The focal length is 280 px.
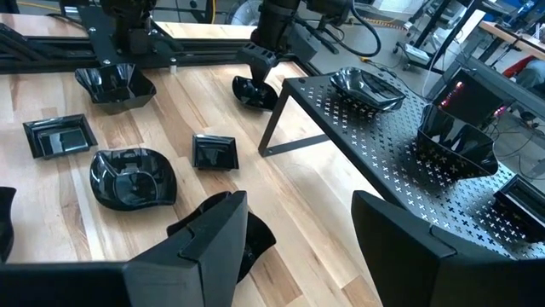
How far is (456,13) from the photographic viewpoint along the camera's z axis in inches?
123.52

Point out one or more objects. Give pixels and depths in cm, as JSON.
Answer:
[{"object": "plate", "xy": [251, 92], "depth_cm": 50.4}]

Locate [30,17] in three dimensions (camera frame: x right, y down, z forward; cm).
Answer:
(-44.8, -24.5, 49.5)

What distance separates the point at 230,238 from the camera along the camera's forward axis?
0.079 metres

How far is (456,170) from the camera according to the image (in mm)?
291

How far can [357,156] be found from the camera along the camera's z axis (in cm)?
28.0

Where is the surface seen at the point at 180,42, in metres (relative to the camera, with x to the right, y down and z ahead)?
(-0.199, -0.228, 0.564)

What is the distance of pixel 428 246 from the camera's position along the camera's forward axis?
6.2cm

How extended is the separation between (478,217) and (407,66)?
3551mm

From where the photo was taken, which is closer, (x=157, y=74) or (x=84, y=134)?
(x=84, y=134)

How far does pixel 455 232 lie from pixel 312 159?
0.820 ft

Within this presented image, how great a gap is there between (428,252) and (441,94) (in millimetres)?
3085

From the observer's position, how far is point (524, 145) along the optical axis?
105.99 inches

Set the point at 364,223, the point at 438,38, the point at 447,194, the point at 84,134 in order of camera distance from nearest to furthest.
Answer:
the point at 364,223
the point at 447,194
the point at 84,134
the point at 438,38

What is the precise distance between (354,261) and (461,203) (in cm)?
14.5

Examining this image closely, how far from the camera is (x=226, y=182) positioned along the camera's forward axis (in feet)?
1.241

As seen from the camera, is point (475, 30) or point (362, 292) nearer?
point (362, 292)

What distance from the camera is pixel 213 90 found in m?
0.513
